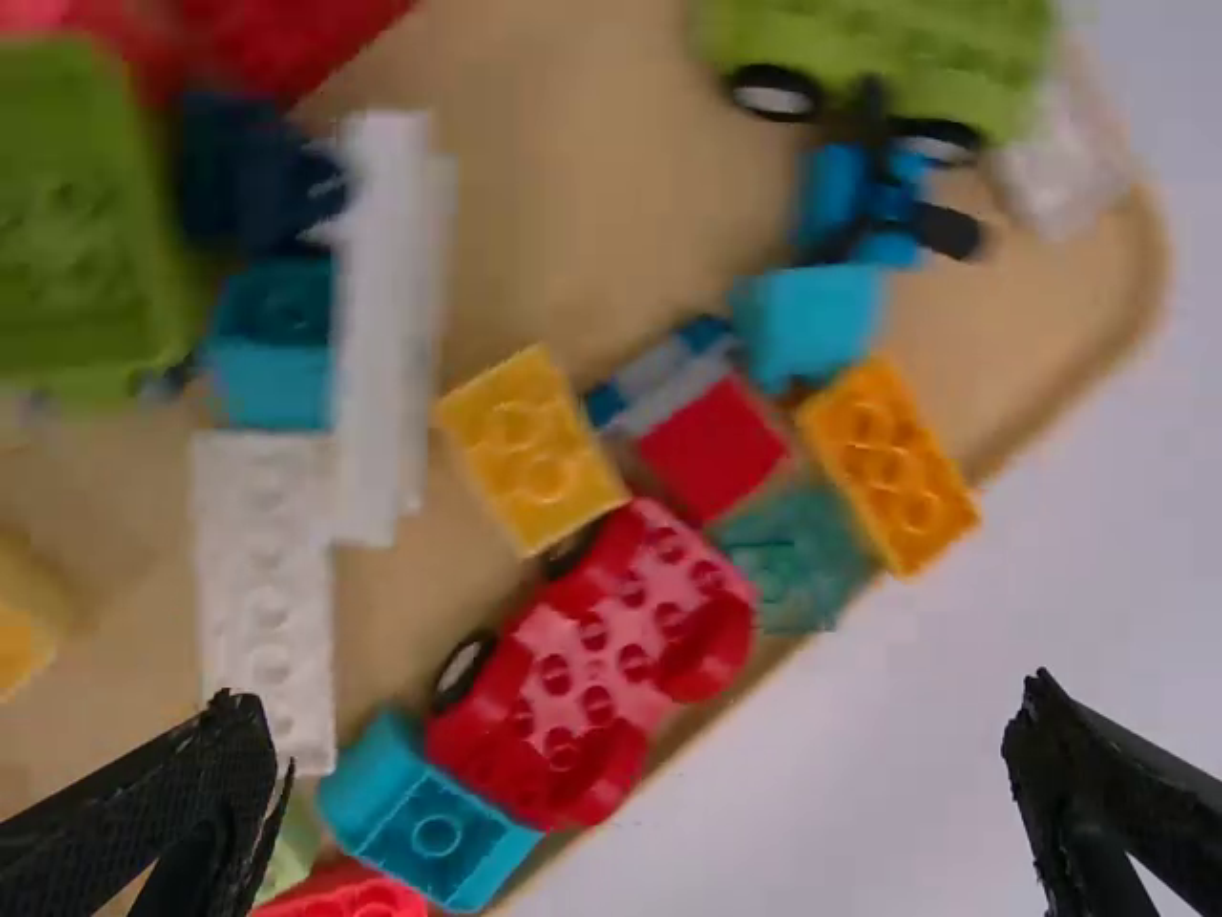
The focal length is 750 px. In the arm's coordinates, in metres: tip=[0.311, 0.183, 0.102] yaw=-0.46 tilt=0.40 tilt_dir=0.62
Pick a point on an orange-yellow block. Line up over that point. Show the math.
Orange-yellow block: at (890, 465)
Going straight down, the gripper lands at: (551, 551)
Offset right in the image ~ 0.100 m
Offset up in the image ~ 0.021 m
Image right, in the arm's axes = (cos(yaw), sin(yaw)) = (cos(-0.46), sin(-0.46)) = (0.896, -0.444)
Image up, in the arm's axes = (-sin(yaw), cos(yaw)) = (0.444, 0.896)
Move = offset right * image right + offset up * image up = 0.100 * (0.896, -0.444) + 0.021 * (0.444, 0.896) = (0.099, -0.026) m
Goal = tip + move = (0.311, 0.183) + (0.099, -0.026) = (0.410, 0.157) m
Length of the move = sqrt(0.099**2 + (-0.026)**2) = 0.102 m
Lined up before moving (within 0.02 m)? 0.102 >= 0.02, so no
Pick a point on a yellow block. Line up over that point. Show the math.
Yellow block: at (531, 447)
Going straight down, the gripper lands at: (551, 551)
Offset right in the image ~ -0.005 m
Offset up in the image ~ 0.028 m
Image right, in the arm's axes = (cos(yaw), sin(yaw)) = (cos(-0.46), sin(-0.46)) = (0.896, -0.444)
Image up, in the arm's axes = (-sin(yaw), cos(yaw)) = (0.444, 0.896)
Move = offset right * image right + offset up * image up = -0.005 * (0.896, -0.444) + 0.028 * (0.444, 0.896) = (0.008, 0.027) m
Goal = tip + move = (0.311, 0.183) + (0.008, 0.027) = (0.319, 0.210) m
Length of the move = sqrt(0.008**2 + 0.027**2) = 0.028 m
Lined up before moving (within 0.02 m)? 0.028 >= 0.02, so no
